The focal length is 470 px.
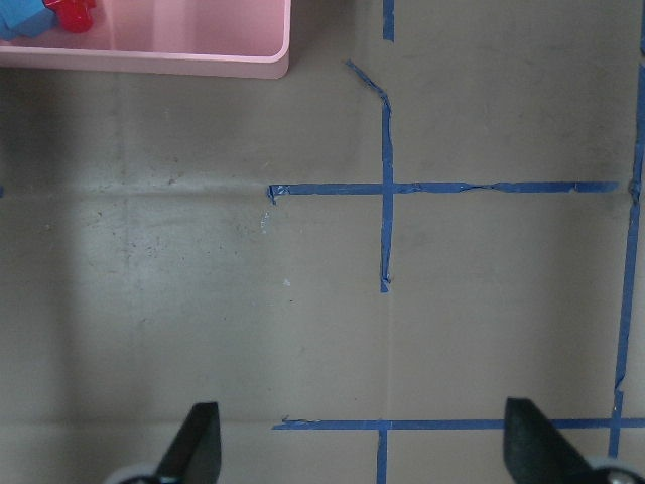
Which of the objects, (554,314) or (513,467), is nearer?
(513,467)

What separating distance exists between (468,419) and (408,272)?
166 millimetres

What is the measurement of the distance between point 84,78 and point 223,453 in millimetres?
392

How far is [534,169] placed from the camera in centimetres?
44.5

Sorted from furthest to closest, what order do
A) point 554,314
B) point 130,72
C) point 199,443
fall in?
point 554,314 > point 130,72 > point 199,443

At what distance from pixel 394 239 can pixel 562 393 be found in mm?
234

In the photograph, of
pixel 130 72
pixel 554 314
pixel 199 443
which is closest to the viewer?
pixel 199 443

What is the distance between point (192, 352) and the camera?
470mm

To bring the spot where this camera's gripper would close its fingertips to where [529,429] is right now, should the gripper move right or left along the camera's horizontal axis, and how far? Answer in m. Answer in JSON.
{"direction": "right", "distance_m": 0.044}

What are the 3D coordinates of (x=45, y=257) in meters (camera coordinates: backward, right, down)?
(-0.457, -0.273, 0.015)

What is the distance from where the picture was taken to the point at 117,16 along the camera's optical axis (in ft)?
1.39

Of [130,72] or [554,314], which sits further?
[554,314]

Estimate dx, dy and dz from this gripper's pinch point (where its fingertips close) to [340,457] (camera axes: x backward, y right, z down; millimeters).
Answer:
(-324, 4, 165)

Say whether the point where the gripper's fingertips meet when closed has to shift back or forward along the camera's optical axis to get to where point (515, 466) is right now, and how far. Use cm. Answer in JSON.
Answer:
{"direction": "back", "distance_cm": 2.3}

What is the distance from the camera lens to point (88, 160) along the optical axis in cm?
44.5

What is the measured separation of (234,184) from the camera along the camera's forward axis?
44.8 cm

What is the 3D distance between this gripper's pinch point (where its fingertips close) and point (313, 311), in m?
0.30

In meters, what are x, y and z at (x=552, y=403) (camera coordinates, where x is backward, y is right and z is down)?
(-0.475, 0.232, 0.164)

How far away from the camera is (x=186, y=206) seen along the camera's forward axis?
451 millimetres

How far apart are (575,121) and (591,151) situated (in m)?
0.03

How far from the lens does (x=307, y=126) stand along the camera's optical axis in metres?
0.44

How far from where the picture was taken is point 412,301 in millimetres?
462

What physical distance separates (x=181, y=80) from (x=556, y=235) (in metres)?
0.39

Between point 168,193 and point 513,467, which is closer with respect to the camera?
point 513,467

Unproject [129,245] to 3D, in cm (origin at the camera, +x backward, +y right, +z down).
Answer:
(-45.6, -19.0, 0.3)

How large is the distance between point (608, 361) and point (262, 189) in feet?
1.26

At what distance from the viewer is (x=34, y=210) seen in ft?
1.48
